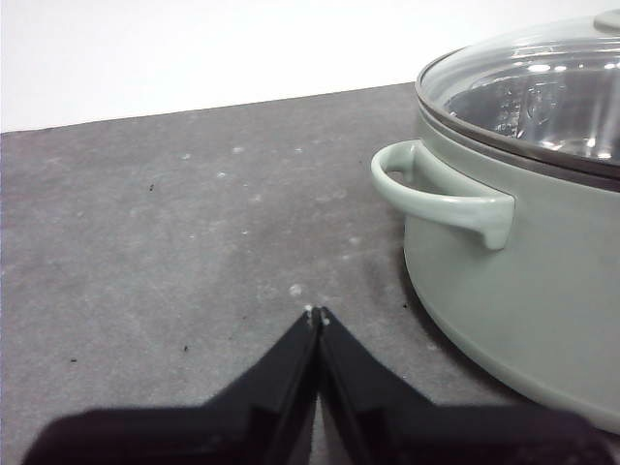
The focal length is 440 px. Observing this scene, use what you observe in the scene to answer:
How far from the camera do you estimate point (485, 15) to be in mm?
701

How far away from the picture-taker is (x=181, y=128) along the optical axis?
65.1cm

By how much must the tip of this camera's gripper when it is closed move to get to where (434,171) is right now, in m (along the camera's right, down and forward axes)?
(0.055, -0.056, 0.074)

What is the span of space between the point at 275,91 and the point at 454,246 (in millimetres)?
575

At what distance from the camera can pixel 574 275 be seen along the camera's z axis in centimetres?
17.2

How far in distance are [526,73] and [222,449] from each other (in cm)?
33.6

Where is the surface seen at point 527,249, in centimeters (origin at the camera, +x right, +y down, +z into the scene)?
(8.6, 0.7, 18.1)

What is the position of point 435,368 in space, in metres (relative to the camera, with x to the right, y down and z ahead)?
(0.069, 0.079, 0.257)

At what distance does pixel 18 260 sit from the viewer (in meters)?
0.396

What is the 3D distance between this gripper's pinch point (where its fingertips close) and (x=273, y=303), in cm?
18.9

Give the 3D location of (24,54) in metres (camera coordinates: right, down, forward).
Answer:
(-0.432, -0.264, 0.650)

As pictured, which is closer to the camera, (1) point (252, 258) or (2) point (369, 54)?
(1) point (252, 258)

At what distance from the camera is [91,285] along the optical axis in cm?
35.4

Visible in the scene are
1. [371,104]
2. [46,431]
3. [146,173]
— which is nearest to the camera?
[46,431]

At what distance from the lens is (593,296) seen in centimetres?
17.0

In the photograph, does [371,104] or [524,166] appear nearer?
[524,166]

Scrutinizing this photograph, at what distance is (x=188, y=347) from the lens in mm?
289

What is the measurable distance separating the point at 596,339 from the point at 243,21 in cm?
64.3

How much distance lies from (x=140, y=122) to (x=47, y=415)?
529 millimetres

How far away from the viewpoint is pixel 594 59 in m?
0.313

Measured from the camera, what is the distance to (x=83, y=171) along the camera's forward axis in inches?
21.60

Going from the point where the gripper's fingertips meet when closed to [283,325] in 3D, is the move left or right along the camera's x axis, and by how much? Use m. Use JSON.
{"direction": "left", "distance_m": 0.023}

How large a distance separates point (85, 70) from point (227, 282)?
20.41 inches

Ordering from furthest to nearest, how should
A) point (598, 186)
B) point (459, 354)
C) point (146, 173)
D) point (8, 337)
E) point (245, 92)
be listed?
point (245, 92)
point (146, 173)
point (8, 337)
point (459, 354)
point (598, 186)

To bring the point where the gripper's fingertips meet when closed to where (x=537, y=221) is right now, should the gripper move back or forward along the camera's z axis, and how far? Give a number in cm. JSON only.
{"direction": "forward", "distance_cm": 4.0}

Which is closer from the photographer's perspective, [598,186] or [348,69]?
[598,186]

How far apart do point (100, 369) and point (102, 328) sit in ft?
0.126
